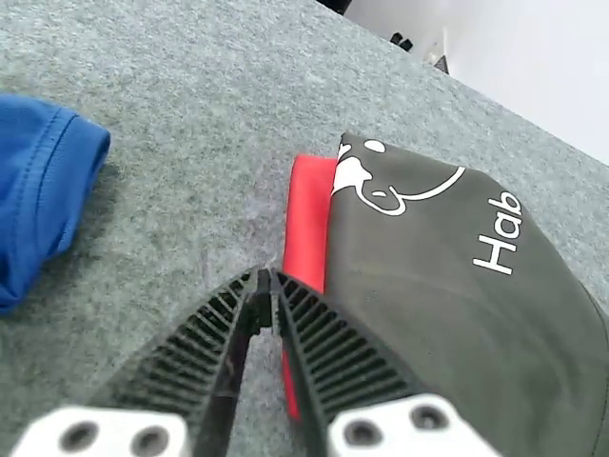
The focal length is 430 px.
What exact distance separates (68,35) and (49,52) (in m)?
0.019

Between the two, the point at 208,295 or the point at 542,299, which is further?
the point at 542,299

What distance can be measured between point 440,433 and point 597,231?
1.239ft

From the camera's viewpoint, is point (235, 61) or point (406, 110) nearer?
point (235, 61)

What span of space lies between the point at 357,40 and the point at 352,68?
43 mm

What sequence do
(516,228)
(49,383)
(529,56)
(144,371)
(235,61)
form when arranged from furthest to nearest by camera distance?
1. (529,56)
2. (235,61)
3. (516,228)
4. (49,383)
5. (144,371)

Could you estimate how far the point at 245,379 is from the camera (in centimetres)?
18.6

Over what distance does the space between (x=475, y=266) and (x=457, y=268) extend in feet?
0.039

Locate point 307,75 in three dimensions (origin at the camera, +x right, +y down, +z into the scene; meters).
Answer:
(0.007, -0.109, 0.322)

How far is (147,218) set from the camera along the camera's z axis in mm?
209

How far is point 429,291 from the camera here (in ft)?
0.617

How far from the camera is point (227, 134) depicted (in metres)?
0.259

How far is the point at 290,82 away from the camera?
0.310 m

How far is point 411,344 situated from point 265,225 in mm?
101

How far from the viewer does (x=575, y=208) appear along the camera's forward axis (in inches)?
14.89

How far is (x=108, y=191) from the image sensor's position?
208mm

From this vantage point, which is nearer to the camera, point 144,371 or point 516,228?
point 144,371

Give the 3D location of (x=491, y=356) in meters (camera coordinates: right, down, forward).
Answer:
(0.081, 0.057, 0.183)

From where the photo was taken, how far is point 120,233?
0.653 feet

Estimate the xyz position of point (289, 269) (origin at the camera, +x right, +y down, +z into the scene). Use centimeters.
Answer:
(-0.4, 2.3, 20.8)

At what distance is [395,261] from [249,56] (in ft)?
0.630

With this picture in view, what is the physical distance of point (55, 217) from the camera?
6.71 inches

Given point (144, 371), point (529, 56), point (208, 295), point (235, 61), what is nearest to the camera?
point (144, 371)
